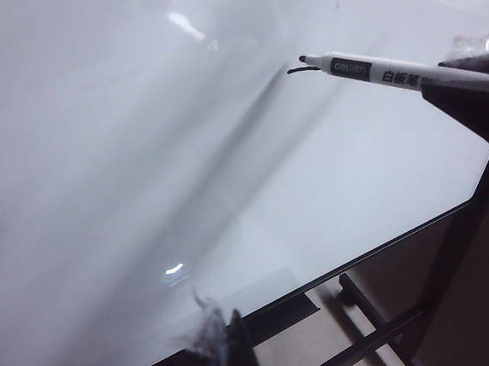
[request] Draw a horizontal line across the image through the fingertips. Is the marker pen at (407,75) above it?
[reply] yes
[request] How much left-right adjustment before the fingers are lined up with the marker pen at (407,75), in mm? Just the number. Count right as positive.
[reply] 90
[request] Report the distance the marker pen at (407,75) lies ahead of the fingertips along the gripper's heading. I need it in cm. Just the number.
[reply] 15.6
